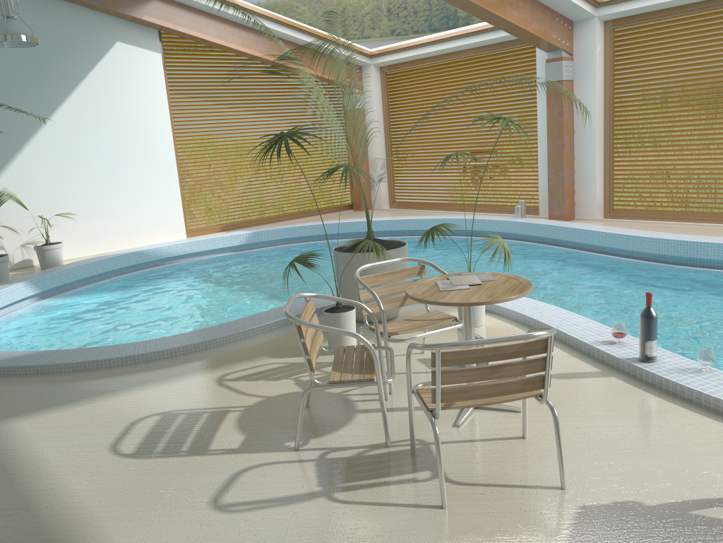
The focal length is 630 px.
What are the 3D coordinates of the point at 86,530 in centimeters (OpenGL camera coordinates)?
(-120, -113, -273)

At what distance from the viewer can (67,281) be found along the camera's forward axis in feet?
29.5

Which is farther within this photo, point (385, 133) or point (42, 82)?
point (385, 133)

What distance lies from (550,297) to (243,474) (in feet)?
14.9

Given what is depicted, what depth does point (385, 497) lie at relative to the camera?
2.80 meters

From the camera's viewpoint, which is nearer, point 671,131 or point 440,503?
point 440,503

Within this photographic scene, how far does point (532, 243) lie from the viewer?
32.3ft

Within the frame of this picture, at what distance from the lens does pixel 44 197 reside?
9894mm

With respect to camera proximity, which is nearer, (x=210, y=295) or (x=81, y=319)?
(x=81, y=319)

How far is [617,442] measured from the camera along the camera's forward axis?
3.11 metres

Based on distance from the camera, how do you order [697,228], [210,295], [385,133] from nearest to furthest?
1. [210,295]
2. [697,228]
3. [385,133]

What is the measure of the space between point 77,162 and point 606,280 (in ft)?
26.9

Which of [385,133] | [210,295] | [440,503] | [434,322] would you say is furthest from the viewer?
[385,133]

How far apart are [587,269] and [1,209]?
8520 mm

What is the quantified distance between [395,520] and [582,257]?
6711 millimetres

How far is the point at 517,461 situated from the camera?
3.01 m

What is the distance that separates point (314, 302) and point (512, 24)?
5.27 metres

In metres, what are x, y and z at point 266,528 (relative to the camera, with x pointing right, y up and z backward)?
(-0.40, -1.08, -2.64)

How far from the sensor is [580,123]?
9831 millimetres

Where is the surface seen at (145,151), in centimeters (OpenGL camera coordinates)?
(-374, 208, -1086)

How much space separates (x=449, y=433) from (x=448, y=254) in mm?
6374

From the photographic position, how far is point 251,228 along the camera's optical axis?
12367 mm

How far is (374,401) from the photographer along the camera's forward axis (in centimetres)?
382
